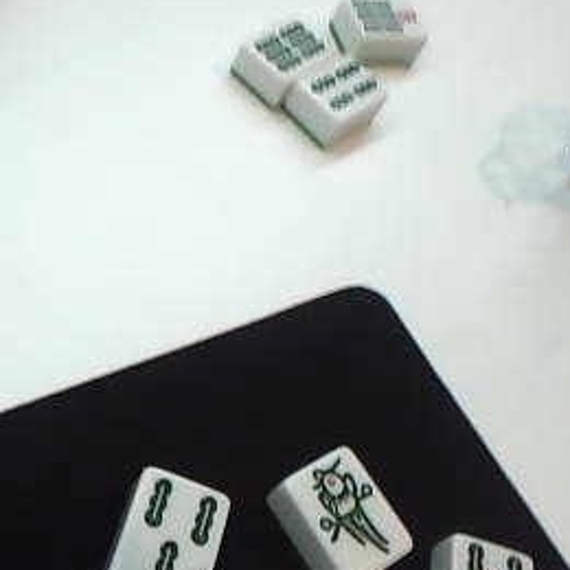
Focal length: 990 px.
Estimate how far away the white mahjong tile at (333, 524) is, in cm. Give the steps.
Physical size ≈ 3.8 cm
Edges: (296, 549), (382, 493)
Size in the image = √((382 − 296)² + (549 − 493)²) = 103 px
Depth = focal length × physical size / size in the image = 990 × 3.8 / 103 = 36.5 cm
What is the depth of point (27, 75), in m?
0.470
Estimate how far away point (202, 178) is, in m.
0.466
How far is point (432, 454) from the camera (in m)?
0.411
